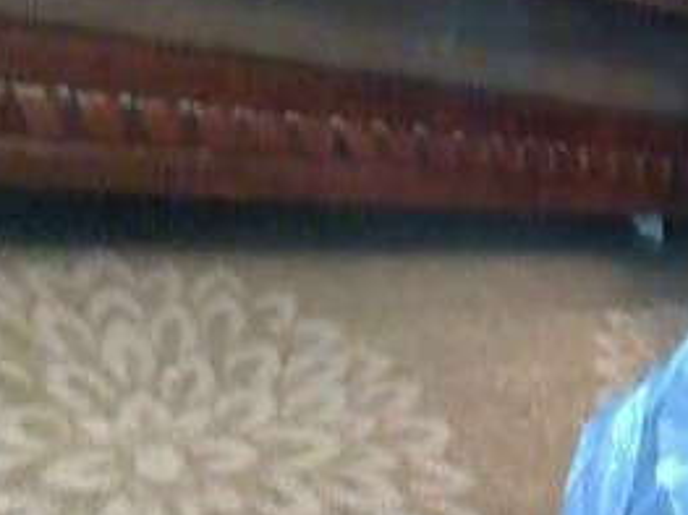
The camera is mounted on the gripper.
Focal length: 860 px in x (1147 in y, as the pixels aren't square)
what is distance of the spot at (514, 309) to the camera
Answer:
roughly 86.0 cm
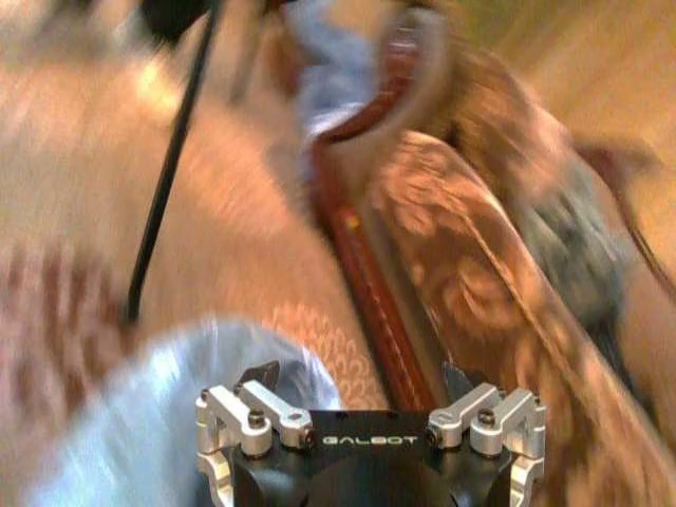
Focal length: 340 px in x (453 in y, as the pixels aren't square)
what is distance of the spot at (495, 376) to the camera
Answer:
roughly 64.0 cm
